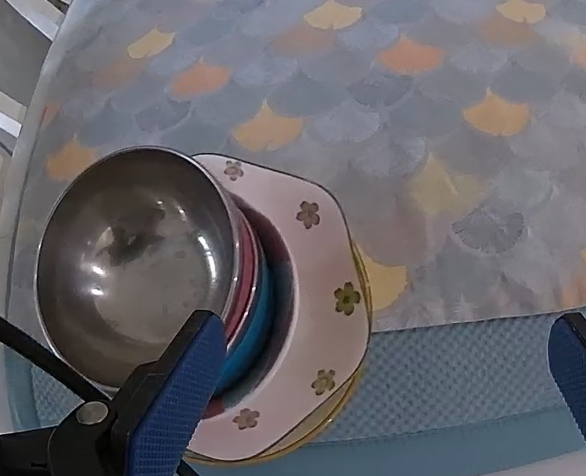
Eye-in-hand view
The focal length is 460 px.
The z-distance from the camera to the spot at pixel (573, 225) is 11.9 in.
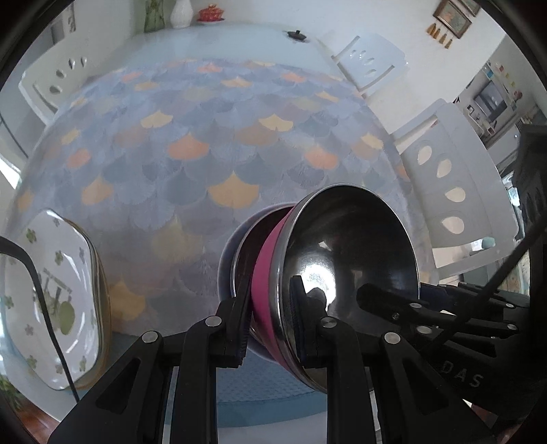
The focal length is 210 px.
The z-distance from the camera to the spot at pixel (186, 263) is 8.0 in.
